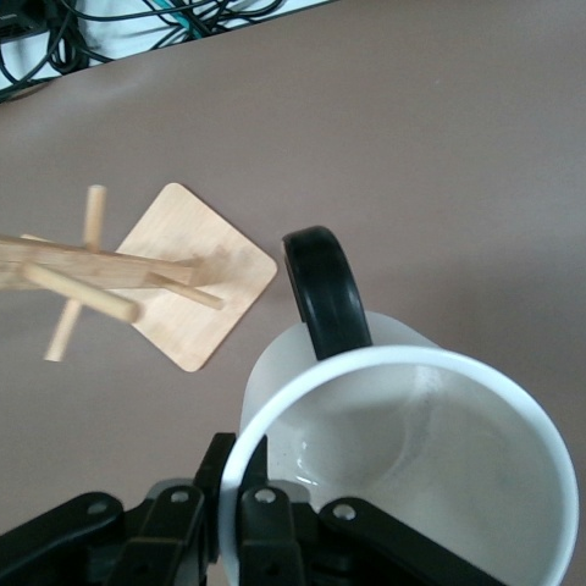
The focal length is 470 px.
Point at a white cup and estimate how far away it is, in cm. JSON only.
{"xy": [402, 424], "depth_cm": 20.4}
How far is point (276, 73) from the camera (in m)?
0.525
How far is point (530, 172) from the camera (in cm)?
49.1
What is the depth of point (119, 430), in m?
0.560
